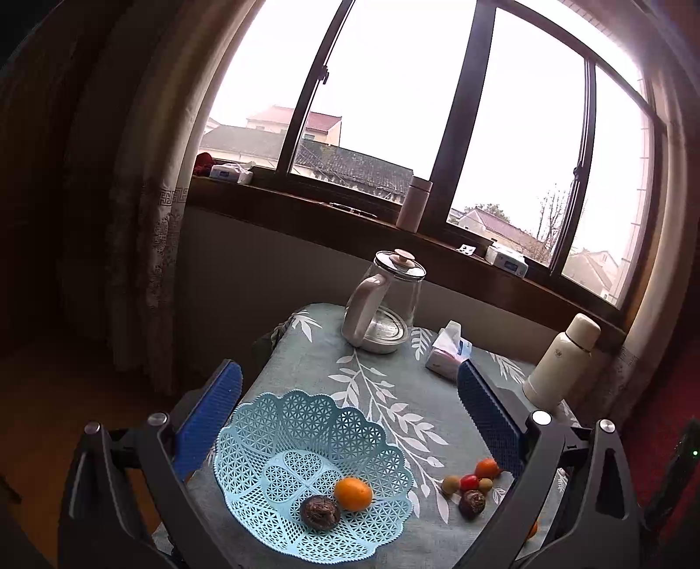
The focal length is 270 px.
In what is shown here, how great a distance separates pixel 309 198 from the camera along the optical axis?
0.869 meters

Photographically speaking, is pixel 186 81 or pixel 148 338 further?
pixel 148 338

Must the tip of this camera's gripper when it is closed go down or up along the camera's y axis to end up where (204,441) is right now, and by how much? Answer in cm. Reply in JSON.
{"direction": "down", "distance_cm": 2.0}

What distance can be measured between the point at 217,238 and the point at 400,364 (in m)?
0.699

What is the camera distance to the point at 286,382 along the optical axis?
385 mm

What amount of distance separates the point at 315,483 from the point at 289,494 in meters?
0.036

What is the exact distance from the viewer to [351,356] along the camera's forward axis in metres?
0.510

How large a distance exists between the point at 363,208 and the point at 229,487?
0.823 metres

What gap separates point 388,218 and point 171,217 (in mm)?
714

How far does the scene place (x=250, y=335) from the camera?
3.022 feet

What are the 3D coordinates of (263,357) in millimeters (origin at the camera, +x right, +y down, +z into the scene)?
(-236, 199, 715)

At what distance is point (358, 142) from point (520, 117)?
0.628 metres

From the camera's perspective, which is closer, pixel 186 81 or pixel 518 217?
pixel 186 81

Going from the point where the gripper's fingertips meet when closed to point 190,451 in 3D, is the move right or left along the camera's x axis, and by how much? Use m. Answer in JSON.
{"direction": "left", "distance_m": 0.051}

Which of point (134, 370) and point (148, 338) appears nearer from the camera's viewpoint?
point (148, 338)

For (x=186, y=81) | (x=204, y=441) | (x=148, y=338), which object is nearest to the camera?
(x=204, y=441)

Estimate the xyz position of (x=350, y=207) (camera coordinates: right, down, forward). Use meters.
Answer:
(0.008, -0.248, 0.816)

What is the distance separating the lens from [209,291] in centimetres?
89.1

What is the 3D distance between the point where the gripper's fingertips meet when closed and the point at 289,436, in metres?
0.233

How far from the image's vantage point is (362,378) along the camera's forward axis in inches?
17.95

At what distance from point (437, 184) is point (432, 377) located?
24.39 inches

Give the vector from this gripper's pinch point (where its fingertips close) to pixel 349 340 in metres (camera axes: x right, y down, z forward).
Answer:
(0.005, 0.077, 0.426)

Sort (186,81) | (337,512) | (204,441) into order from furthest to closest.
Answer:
1. (186,81)
2. (337,512)
3. (204,441)

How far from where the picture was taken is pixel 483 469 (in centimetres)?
29.4

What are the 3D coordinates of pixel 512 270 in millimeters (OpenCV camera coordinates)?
(510, -52, 721)

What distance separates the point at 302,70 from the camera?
73.2cm

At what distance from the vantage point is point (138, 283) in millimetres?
763
